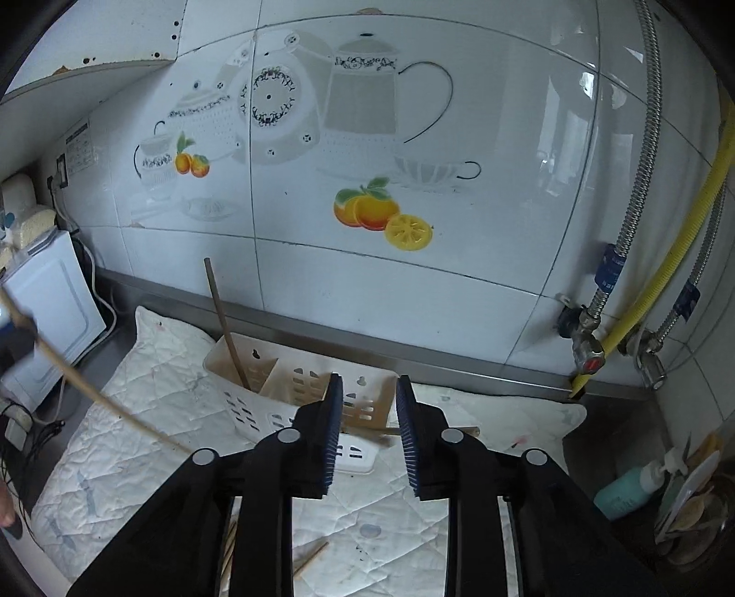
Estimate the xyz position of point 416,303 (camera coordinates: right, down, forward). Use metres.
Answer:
(0.056, -0.011, 0.313)

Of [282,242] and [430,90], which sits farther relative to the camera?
[282,242]

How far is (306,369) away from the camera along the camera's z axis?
0.980ft

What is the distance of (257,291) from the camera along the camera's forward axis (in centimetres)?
36.0

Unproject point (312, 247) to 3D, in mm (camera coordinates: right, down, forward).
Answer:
(-59, -71, 302)

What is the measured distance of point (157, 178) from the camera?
282 millimetres

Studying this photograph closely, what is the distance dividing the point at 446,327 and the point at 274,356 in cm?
19.8

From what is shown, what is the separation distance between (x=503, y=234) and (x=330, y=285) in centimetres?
19.7

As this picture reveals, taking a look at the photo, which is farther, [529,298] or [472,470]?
[529,298]

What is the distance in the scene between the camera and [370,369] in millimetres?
280

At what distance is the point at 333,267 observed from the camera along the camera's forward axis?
0.310m

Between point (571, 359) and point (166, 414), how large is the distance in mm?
584

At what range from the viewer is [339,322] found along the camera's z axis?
35.7cm

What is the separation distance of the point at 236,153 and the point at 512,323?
36.5 cm

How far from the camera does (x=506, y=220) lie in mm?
233

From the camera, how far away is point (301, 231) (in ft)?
0.960

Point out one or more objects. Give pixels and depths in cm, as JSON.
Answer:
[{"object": "quilted mat", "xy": [151, 376], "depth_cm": 37.9}]

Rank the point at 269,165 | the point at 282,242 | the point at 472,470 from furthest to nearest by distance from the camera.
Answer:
1. the point at 282,242
2. the point at 269,165
3. the point at 472,470
